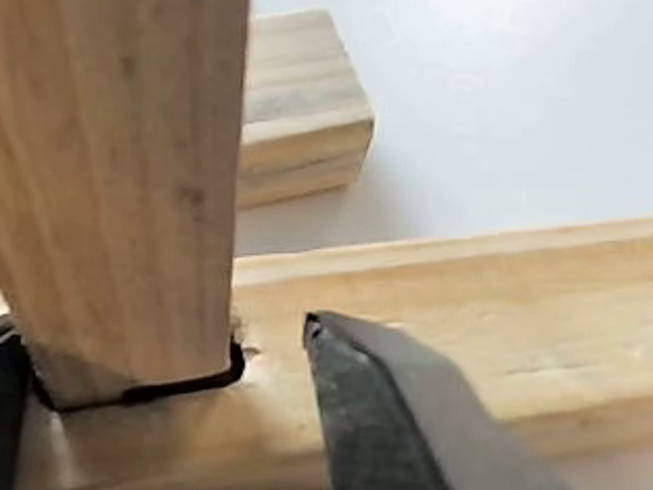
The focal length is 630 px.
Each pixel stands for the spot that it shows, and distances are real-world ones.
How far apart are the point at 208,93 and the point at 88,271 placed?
0.99 inches

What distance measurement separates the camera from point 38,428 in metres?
0.09

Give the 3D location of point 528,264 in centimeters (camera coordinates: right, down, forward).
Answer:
(3.5, 0.4, 12.4)

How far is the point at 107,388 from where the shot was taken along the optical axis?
8.7 centimetres

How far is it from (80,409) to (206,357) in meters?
0.02

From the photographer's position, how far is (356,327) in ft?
0.29

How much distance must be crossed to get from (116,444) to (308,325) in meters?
0.03

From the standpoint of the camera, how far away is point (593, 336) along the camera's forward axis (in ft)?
0.39

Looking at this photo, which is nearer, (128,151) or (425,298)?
(128,151)

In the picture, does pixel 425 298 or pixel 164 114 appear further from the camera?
pixel 425 298

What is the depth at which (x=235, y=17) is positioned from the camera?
0.176 feet

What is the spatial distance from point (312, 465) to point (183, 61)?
6.7cm

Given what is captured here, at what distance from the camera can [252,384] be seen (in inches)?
3.84

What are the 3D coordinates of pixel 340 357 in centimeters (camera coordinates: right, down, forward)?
(0.2, 1.5, 8.5)

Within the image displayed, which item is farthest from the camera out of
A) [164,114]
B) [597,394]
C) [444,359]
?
[597,394]

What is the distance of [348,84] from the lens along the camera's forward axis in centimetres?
14.0

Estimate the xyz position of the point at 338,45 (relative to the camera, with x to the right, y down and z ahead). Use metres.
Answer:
(0.002, -0.044, 0.146)

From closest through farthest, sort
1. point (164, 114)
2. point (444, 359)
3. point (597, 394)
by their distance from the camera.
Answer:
point (164, 114) < point (444, 359) < point (597, 394)

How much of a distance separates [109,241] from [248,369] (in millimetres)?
41

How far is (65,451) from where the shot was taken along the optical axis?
84 millimetres

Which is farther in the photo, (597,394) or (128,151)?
(597,394)

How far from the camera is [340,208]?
138 millimetres

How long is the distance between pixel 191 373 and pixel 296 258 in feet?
0.11
